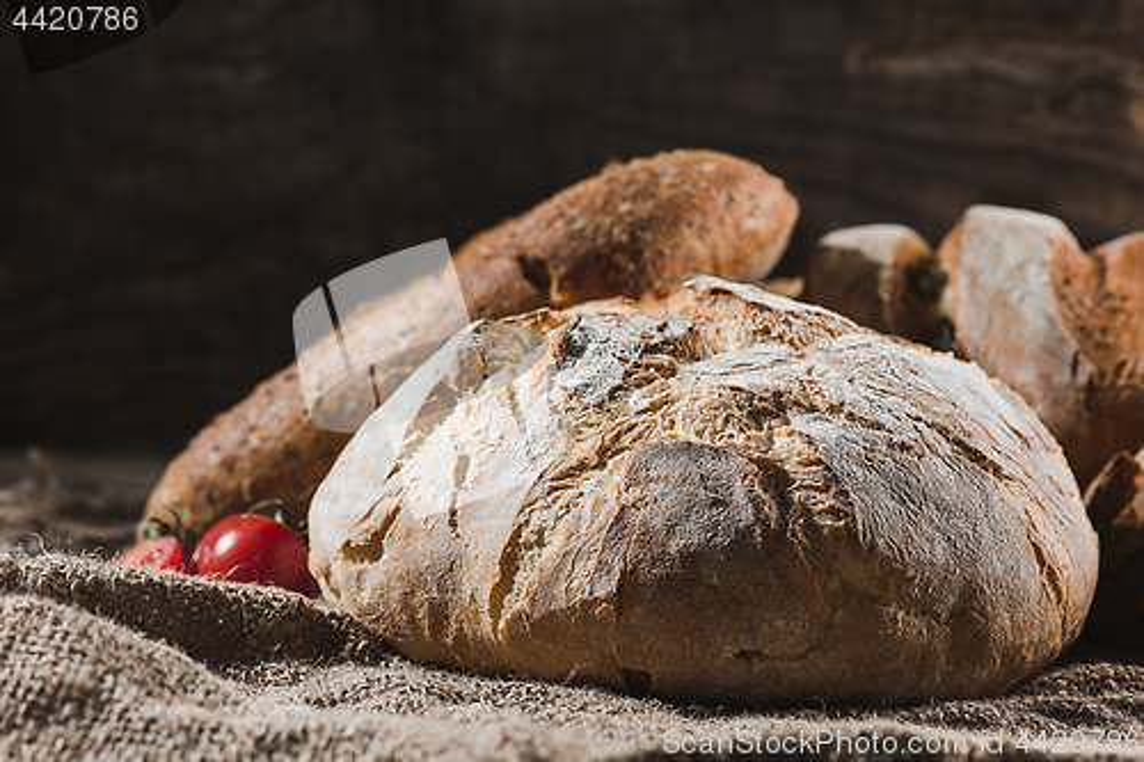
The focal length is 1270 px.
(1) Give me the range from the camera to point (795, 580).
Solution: Approximately 32.8 centimeters.
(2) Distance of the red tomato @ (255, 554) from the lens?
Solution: Approximately 43.5 centimeters.
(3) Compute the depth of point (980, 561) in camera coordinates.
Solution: Approximately 34.0 centimeters.
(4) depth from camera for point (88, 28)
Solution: Approximately 40.9 centimeters.
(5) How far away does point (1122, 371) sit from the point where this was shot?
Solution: Approximately 47.6 centimeters.
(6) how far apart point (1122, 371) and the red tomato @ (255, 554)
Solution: Approximately 32.3 centimeters.
